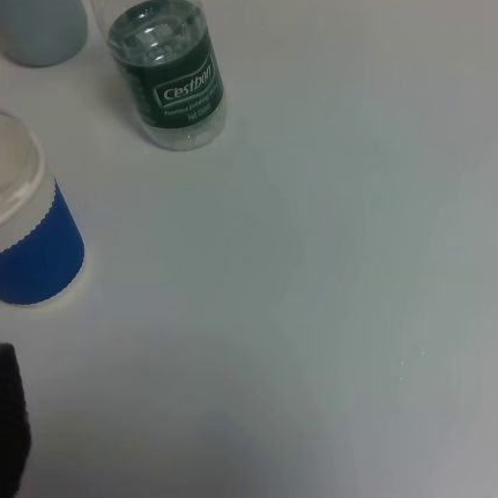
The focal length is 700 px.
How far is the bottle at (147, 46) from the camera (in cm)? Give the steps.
True span ≈ 5.3 cm
Edges: (115, 58), (207, 27)
Apparent span = sqrt((207 - 115)^2 + (58 - 27)^2) = 97 px
Depth = focal length * true span / apparent span = 700 * 5.3 / 97 = 38.2 cm
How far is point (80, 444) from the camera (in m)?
0.33
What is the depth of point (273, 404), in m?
0.34
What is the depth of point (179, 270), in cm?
38.6
